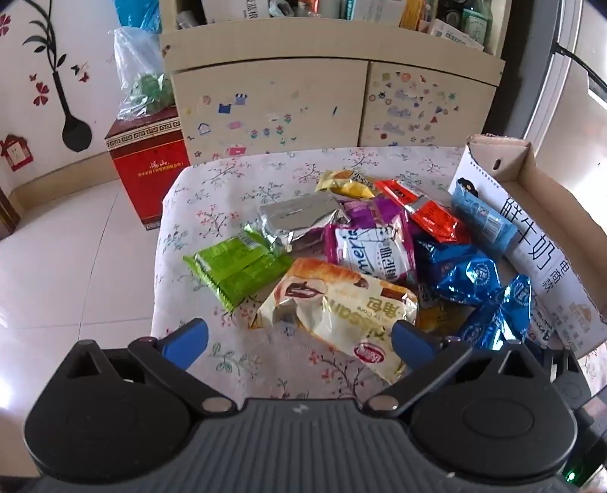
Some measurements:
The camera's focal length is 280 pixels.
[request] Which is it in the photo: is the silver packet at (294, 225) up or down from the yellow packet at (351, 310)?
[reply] up
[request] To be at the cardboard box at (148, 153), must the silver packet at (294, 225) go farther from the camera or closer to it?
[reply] farther
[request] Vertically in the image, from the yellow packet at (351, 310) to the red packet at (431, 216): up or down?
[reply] up
